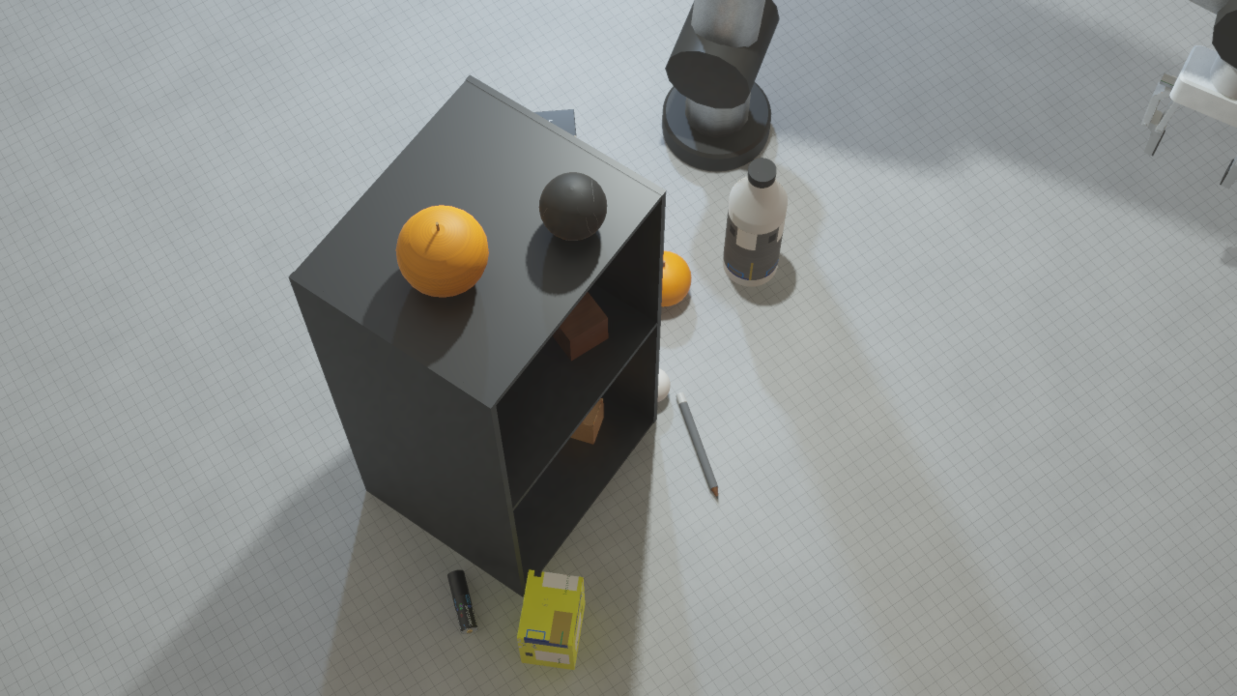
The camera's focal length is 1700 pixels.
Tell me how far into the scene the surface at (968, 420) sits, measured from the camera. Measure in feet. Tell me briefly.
Depth: 6.1 ft.
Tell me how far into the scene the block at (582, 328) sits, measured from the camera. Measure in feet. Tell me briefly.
Depth: 5.3 ft.
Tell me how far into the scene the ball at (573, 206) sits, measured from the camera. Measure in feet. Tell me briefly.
Depth: 4.5 ft.
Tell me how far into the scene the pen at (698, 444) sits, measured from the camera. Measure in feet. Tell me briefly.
Depth: 6.1 ft.
